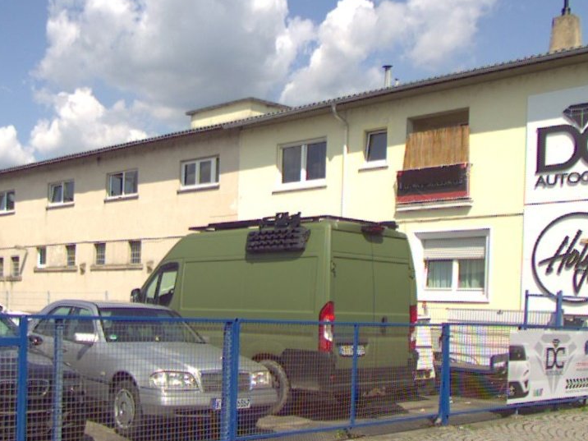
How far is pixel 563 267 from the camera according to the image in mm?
20293

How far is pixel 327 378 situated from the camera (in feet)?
28.6

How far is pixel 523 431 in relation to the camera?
33.8 feet

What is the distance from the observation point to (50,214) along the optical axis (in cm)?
3399

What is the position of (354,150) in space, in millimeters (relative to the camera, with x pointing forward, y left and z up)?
(24331, -1622, 1874)

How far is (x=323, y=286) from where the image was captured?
34.1 feet

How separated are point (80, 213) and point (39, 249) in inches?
137

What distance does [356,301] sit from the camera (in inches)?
423

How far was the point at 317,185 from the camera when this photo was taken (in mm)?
25052

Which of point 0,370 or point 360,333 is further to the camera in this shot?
point 360,333

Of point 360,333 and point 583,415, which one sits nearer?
point 360,333

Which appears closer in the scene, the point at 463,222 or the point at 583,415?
the point at 583,415

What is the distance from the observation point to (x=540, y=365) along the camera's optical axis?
1257 centimetres

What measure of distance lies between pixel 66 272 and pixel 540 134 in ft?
64.4

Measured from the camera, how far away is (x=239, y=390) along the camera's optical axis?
767 cm

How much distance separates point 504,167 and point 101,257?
1645 cm

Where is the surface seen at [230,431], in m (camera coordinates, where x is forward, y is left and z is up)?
(7.50, 0.59, -1.89)

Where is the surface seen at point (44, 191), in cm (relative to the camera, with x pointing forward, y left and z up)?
(3436, 1072, 127)

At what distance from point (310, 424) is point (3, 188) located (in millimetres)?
30531

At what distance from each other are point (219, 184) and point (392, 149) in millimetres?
6617

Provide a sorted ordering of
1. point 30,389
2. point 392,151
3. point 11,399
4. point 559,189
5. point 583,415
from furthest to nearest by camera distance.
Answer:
point 392,151 > point 559,189 > point 583,415 > point 30,389 > point 11,399

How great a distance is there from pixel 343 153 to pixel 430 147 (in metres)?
2.90

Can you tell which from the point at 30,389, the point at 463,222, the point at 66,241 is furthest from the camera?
the point at 66,241
